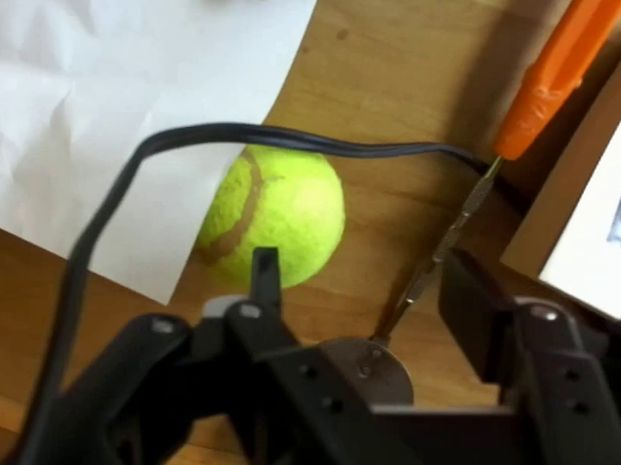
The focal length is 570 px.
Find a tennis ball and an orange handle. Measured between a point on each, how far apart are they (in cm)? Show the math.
Tennis ball: pixel (290, 212), depth ≈ 19.7 cm
Orange handle: pixel (575, 49), depth ≈ 20.6 cm
Difference across the image ≈ 11.9 cm
Depth difference = 20.6 - 19.7 = 0.9 cm
Distance = √(difference across the image² + depth difference²) = √(11.9² + 0.9²) = 11.9 cm
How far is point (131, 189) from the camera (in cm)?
19.9
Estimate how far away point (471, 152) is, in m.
0.24
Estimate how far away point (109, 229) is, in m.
0.20
